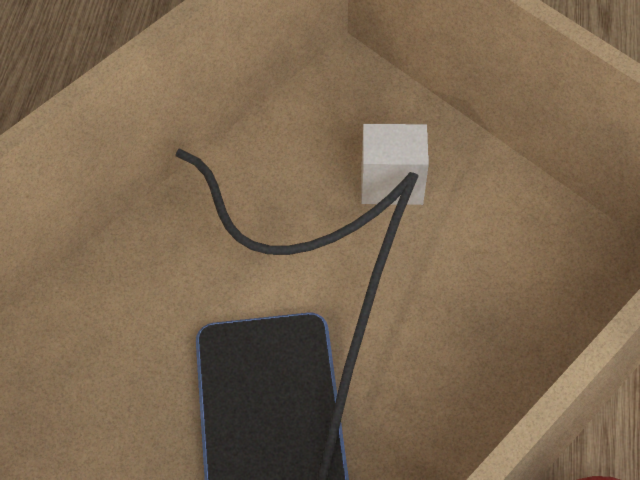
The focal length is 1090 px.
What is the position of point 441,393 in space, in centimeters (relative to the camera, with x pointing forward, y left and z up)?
(60.8, -6.8, -8.6)

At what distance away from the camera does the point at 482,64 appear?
0.66m

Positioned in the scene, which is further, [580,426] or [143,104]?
[143,104]

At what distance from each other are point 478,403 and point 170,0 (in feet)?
1.19

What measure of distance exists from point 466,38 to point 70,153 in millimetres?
244

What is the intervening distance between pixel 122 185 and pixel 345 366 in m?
0.18

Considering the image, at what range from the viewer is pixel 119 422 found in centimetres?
60.0

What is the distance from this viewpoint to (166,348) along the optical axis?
24.55 inches

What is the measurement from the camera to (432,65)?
70.0 cm

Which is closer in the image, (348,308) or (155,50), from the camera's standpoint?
(155,50)

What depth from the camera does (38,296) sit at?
642 mm

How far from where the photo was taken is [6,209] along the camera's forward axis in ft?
1.90

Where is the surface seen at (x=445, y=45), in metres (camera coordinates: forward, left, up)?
(0.675, -0.078, 0.120)

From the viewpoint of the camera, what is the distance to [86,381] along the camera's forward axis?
2.012ft

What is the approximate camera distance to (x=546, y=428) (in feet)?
1.55

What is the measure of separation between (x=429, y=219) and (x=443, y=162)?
4.4 cm

